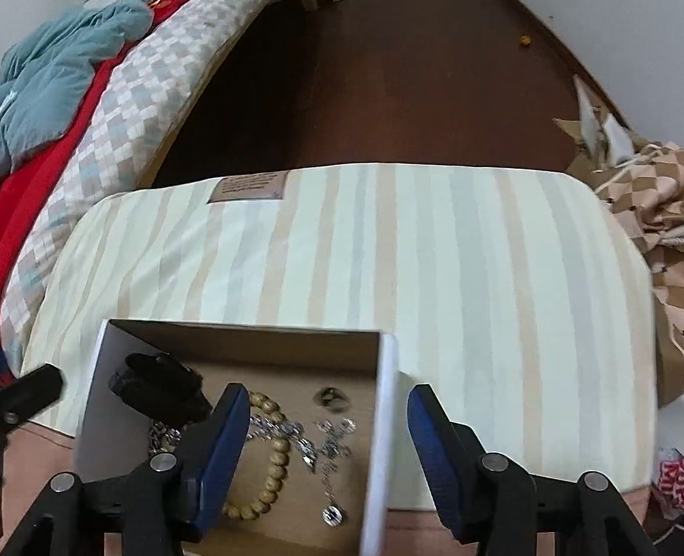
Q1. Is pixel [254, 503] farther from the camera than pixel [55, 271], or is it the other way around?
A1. pixel [55, 271]

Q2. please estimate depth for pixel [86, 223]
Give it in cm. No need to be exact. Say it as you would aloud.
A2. thirty-seven centimetres

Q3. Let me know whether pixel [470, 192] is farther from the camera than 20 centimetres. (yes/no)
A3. yes

